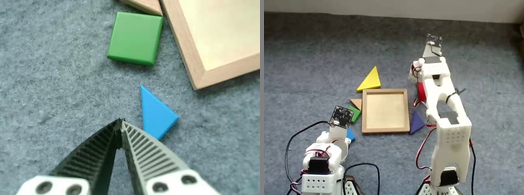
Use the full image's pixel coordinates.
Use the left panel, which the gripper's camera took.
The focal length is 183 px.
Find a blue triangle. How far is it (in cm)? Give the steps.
Pixel: (156, 114)
Edge pixels: (143, 121), (160, 101)
Size in the image = √((160 - 143)² + (121 - 101)²) = 26 px
Actual size ≈ 1.9 cm
Depth = focal length · actual size / size in the image = 183 · 1.9 / 26 = 13.4 cm
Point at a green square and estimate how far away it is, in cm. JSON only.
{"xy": [136, 37], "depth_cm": 13.2}
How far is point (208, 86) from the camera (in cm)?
12.3
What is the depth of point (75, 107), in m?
0.146
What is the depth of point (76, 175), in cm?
7.8
